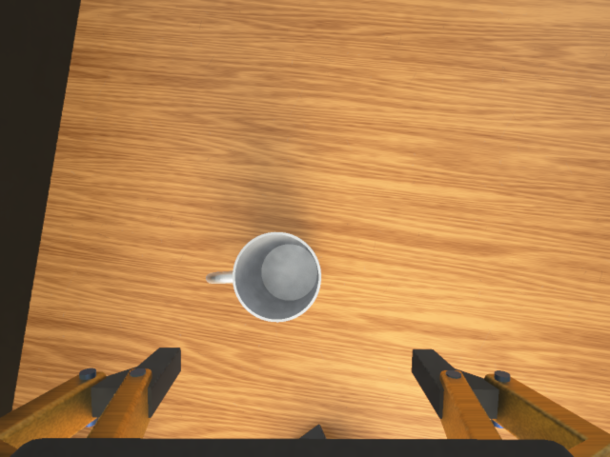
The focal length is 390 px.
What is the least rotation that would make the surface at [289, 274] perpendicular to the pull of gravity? about 0 degrees
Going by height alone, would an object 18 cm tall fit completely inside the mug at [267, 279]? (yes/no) no
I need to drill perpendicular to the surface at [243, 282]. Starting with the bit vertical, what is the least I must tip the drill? about 86 degrees
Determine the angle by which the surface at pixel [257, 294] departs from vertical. about 5 degrees
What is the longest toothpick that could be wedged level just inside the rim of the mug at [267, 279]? about 7 cm
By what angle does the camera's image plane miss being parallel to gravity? about 84 degrees
